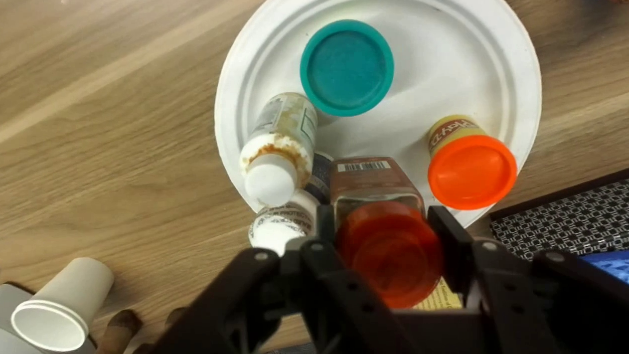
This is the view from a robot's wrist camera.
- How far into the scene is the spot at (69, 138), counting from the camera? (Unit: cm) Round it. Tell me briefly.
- Measured from the camera, the spot at (69, 138) is 29 cm away.
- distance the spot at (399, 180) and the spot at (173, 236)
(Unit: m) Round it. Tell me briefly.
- distance from the spot at (399, 180) to the spot at (173, 236) is roughly 0.24 m
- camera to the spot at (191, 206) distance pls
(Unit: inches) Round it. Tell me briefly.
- From where the picture was taken, the spot at (191, 206) is about 13 in away.
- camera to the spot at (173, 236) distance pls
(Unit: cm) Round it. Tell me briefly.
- The estimated depth of the spot at (173, 236) from the camera is 34 cm.
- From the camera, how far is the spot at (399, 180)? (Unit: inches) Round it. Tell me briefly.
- The camera sees the spot at (399, 180) at a depth of 7 in.
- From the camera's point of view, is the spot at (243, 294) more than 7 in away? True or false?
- False
